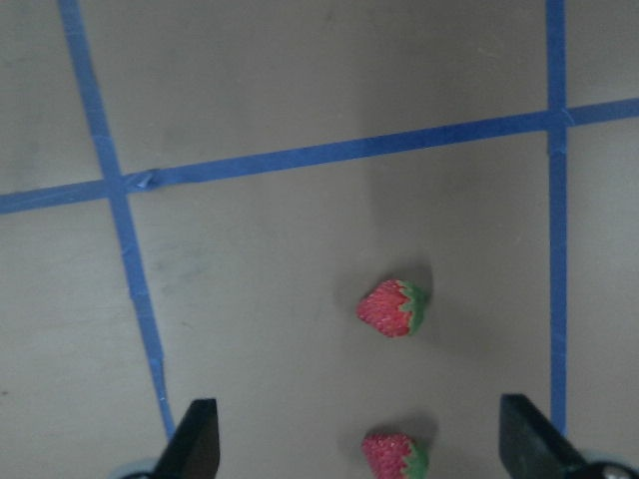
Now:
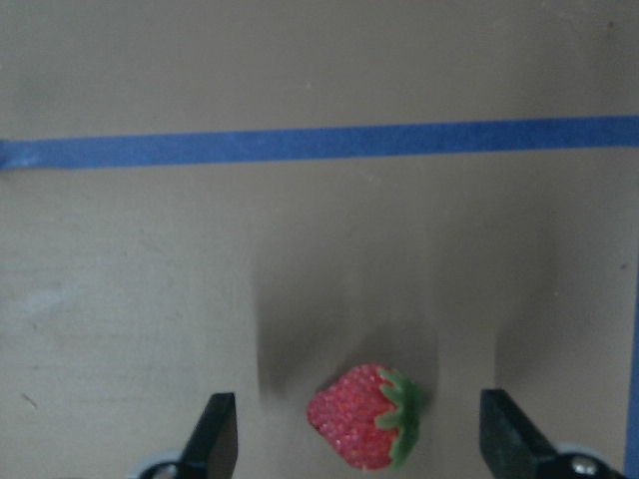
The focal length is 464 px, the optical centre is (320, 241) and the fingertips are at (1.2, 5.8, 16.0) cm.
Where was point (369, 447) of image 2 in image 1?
[397, 323]
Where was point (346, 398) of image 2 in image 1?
[381, 299]
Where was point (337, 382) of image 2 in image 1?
[374, 291]
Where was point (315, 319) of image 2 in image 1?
[356, 257]
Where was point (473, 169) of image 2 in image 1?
[444, 155]
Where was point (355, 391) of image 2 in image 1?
[385, 294]
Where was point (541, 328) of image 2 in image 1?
[493, 247]
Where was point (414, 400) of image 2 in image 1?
[420, 297]
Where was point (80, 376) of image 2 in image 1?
[217, 305]
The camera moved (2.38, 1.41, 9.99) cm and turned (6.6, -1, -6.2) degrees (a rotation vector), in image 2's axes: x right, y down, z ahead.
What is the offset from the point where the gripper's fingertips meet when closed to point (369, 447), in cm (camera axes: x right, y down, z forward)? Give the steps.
In image 1: (397, 323)
Lens distortion: small
Corrected for the turn = (397, 323) rotated by (-6.6, 1, 6.2) degrees = (395, 388)
Disparity in y = 388 - 447 = -59 px
Pixels from centre = 388 - 241 = 147 px
Depth = (focal length * move down - pixels from centre * move ahead) / disparity = (464 * 1.41 - 147 * 9.99) / (-59) = (654.24 - 1468.53) / (-59) = -814.29 / (-59) = 13.8 cm
Right of the camera = (x - centre x) * depth / focal length = (369 - 320) * 13.8 / 464 = 1.5 cm
Down from the camera = (y - centre y) * depth / focal length = (447 - 241) * 13.8 / 464 = 6.1 cm
From the fingertips = (right, down, depth) - fingertips = (1.5, 6.1, 13.8) - (1.2, 5.8, 16.0) = (0.3, 0.3, -2.2) cm
Between the fingers? yes
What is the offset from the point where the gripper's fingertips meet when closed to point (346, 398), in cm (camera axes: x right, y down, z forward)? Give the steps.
In image 1: (381, 299)
Lens distortion: small
Corrected for the turn = (381, 299) rotated by (-6.6, 1, 6.2) degrees = (381, 361)
Disparity in y = 361 - 398 = -37 px
Pixels from centre = 361 - 241 = 120 px
Depth = (focal length * move down - pixels from centre * move ahead) / disparity = (464 * 1.41 - 120 * 9.99) / (-37) = (654.24 - 1198.8) / (-37) = -544.56 / (-37) = 14.7 cm
Right of the camera = (x - centre x) * depth / focal length = (346 - 320) * 14.7 / 464 = 0.8 cm
Down from the camera = (y - centre y) * depth / focal length = (398 - 241) * 14.7 / 464 = 5.0 cm
From the fingertips = (right, down, depth) - fingertips = (0.8, 5.0, 14.7) - (1.2, 5.8, 16.0) = (-0.4, -0.8, -1.3) cm
Between the fingers? yes
